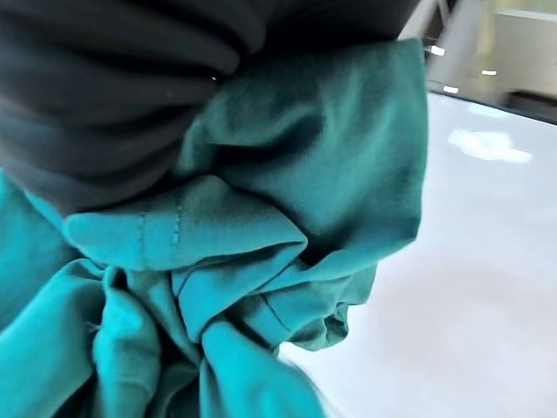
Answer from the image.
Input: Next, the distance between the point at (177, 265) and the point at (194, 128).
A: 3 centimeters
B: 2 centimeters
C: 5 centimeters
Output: A
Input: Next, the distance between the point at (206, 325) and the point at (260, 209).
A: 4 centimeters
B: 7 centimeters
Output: A
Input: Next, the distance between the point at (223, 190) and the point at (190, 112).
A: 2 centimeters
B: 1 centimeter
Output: A
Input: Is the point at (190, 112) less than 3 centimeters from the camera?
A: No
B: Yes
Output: A
